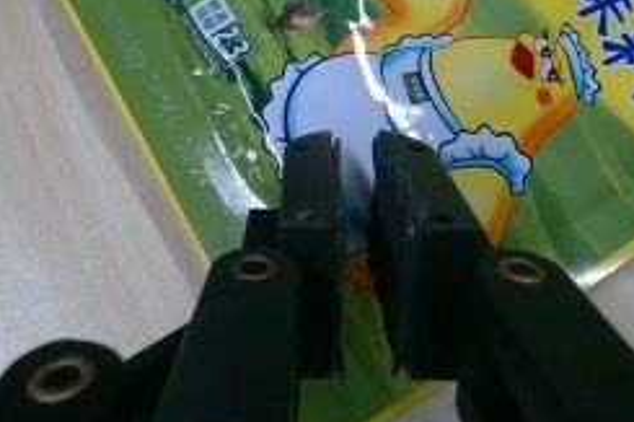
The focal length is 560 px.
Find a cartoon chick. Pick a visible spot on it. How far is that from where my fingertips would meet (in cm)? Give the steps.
Where the fingertips would meet: at (340, 180), depth ≈ 11.2 cm
Cartoon chick: at (477, 94), depth ≈ 11.6 cm
Forward = object depth − fingertip depth = 11.6 − 11.2 = 0.4 cm
Right of the fingertips ≈ 2.9 cm
Down from the fingertips ≈ -1.7 cm
Straight-line distance = √(forward² + right² + down²) = √(0.4² + 2.9² + (-1.7)²) = 3.4 cm
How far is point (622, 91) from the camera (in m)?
0.123
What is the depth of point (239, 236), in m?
0.095
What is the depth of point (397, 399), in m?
0.095
